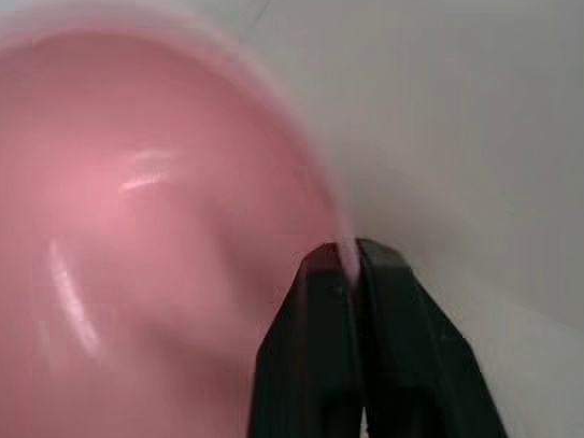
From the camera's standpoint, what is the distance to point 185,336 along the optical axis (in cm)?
12.7

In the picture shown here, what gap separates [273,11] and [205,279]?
0.464 feet

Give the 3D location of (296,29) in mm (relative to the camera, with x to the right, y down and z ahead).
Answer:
(2, -87, 195)

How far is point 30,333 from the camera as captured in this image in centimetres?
13.0

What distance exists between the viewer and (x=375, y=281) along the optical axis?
7.0 cm

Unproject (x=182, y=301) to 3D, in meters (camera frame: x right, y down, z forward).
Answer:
(-0.033, 0.025, 0.130)

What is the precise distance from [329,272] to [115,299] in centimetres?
8.7

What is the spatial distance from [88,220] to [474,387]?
0.115 m

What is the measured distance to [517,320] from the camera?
120mm

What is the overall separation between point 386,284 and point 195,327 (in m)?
0.075

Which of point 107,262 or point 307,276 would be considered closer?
point 307,276

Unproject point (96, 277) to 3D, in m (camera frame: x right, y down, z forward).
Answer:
(-0.061, 0.018, 0.134)

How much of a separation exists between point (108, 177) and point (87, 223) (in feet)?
0.056

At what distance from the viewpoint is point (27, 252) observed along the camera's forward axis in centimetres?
12.8

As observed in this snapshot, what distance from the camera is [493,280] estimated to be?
12.7 cm

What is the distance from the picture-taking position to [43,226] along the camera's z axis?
128 mm

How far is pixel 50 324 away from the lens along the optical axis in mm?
132

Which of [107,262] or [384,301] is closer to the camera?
[384,301]

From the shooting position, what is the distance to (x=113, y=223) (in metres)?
0.131
